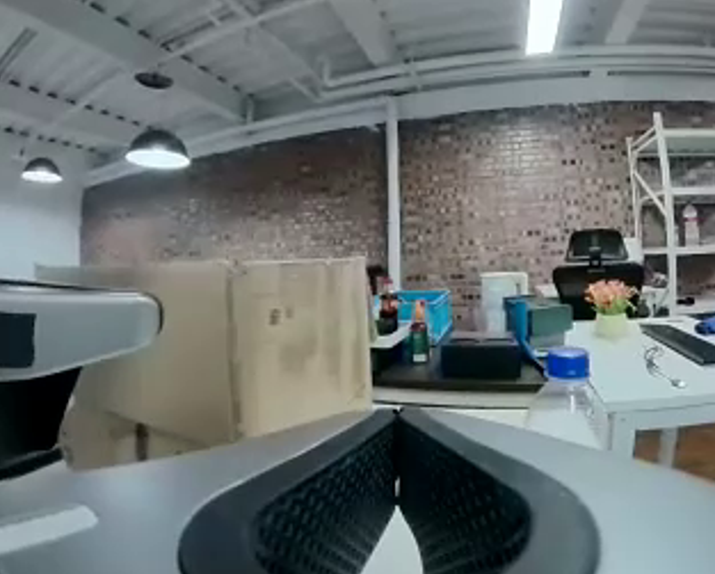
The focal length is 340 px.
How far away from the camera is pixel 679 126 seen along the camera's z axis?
6.688 feet

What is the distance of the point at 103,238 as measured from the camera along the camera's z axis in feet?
15.644

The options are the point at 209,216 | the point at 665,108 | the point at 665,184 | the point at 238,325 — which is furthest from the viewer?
the point at 209,216

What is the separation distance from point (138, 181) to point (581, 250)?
208.66 inches

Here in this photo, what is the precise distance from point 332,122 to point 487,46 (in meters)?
1.669

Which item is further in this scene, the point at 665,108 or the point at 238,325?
the point at 665,108

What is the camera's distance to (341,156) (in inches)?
127.58

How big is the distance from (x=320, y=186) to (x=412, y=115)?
1135mm

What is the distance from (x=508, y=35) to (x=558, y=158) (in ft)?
3.855

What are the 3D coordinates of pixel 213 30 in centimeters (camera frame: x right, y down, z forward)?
(-124.5, -204.7, 229.7)

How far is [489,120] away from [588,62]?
3.180 ft

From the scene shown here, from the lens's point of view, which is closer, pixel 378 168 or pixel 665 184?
pixel 665 184

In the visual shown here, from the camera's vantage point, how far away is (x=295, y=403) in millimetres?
337

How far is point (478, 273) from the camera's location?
9.389 feet

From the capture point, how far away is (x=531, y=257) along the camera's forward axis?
268.2 centimetres

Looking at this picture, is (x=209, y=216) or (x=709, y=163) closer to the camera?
(x=709, y=163)

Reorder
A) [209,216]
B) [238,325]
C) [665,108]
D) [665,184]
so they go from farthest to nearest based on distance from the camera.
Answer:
1. [209,216]
2. [665,108]
3. [665,184]
4. [238,325]

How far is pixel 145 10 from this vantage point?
1.958m

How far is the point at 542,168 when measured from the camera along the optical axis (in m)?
2.566

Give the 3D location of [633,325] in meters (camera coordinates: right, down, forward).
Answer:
(0.989, 0.168, 1.022)

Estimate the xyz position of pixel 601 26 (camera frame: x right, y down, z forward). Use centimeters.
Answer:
(179.6, -191.5, 173.5)

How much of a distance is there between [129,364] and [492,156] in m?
3.033

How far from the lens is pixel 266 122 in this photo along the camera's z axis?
336.0 cm
